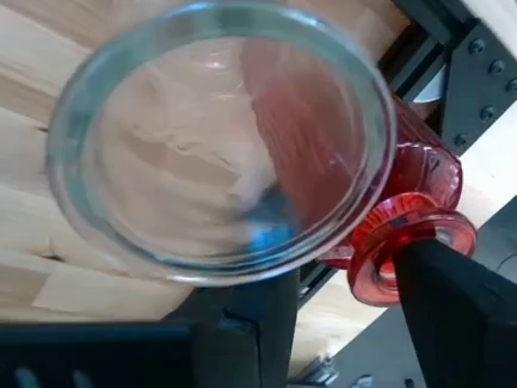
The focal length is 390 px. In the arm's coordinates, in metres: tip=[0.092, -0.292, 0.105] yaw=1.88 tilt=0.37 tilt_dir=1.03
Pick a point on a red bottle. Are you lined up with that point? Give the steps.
Red bottle: pixel (394, 216)
Where the gripper would land: (350, 239)
Error right in the image ~ 0.009 m
Error up in the image ~ 0.011 m
Image right, in the arm's axes = (cos(yaw), sin(yaw)) = (cos(1.88), sin(1.88)) = (-0.304, 0.953)
Image up, in the arm's axes = (-sin(yaw), cos(yaw)) = (-0.953, -0.304)
Move = error right * image right + error up * image up = 0.009 * (-0.304, 0.953) + 0.011 * (-0.953, -0.304) = (-0.013, 0.005) m
Target = tip + move = (0.092, -0.292) + (-0.013, 0.005) = (0.079, -0.287) m
Distance to move = sqrt((-0.013)**2 + 0.005**2) = 0.014 m
Lined up (within 0.02 m)? 0.014 < 0.02, so yes
